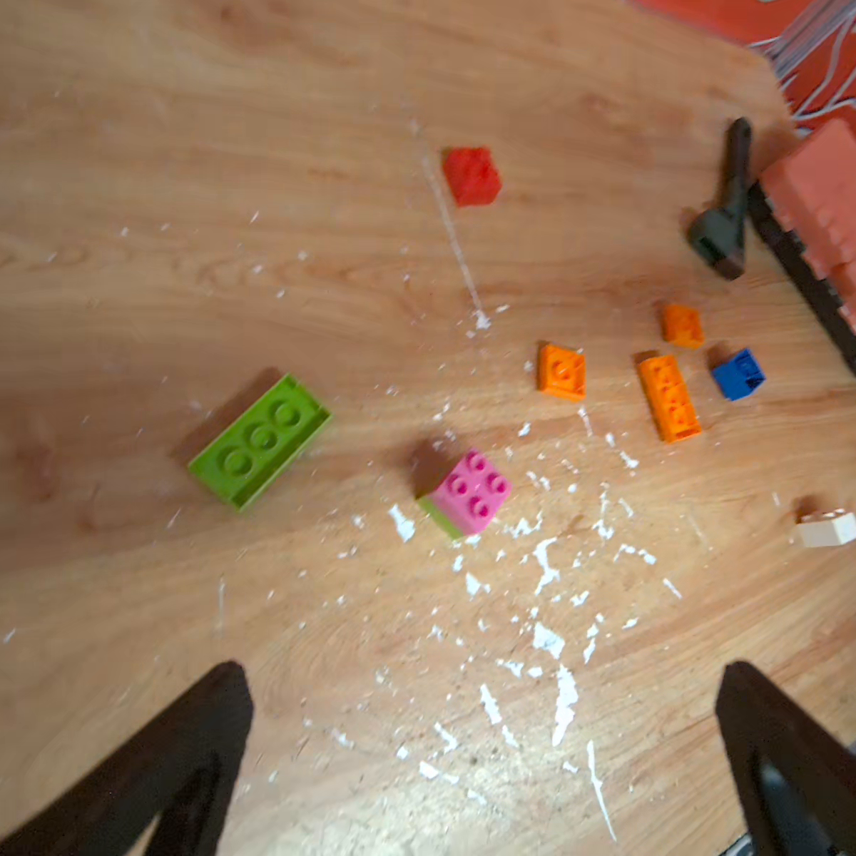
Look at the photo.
Measured from the camera, the long lime green brick at pixel column 260, row 442 is 10 inches away.
The vector from the blue brick at pixel column 738, row 374 to the pink brick at pixel column 470, row 490 has a length of 11 inches.
Of the square orange brick at pixel column 562, row 371 and the white brick at pixel column 829, row 528, the more remote from the camera is the white brick.
The straight-line distance between the long orange brick at pixel column 668, row 398 and the square orange brick at pixel column 562, row 371 is 4 inches.
